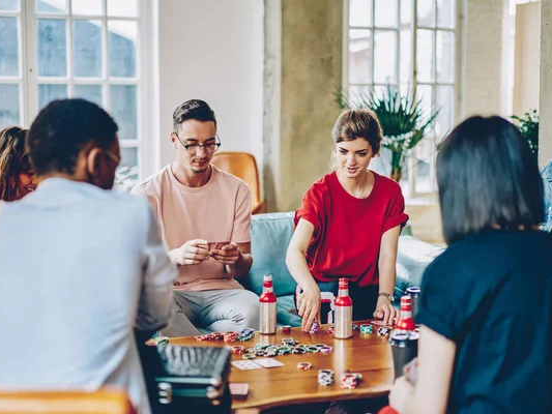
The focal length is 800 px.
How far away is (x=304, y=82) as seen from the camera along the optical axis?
6.18 meters

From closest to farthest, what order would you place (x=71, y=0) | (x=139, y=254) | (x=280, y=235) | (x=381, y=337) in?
1. (x=139, y=254)
2. (x=381, y=337)
3. (x=280, y=235)
4. (x=71, y=0)

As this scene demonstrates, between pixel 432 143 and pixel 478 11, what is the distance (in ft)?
4.28

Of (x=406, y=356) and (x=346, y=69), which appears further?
(x=346, y=69)

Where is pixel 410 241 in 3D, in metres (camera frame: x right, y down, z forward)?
(0.78, 0.20, 4.65)

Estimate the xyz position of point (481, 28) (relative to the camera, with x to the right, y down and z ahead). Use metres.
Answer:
(1.92, -1.67, 7.48)

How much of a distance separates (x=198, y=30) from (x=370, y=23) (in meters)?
1.61

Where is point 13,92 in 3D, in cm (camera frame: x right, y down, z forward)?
(-203, -89, 616)

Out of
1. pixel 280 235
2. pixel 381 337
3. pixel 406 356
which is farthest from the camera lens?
pixel 280 235

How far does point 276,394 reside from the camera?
2.34 meters

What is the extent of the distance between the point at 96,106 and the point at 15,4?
4.72 m

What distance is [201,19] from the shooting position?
6.35m

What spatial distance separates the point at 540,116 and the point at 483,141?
288 cm

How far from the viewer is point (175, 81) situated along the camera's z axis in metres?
6.31

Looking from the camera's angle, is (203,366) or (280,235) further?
(280,235)

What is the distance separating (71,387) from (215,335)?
1276mm

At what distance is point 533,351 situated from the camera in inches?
70.4

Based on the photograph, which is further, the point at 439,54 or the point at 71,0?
the point at 439,54

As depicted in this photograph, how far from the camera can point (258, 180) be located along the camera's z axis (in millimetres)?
6222

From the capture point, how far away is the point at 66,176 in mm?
1809

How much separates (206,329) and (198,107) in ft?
3.38

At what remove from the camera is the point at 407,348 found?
7.47 ft

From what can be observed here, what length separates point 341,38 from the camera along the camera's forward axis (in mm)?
6294
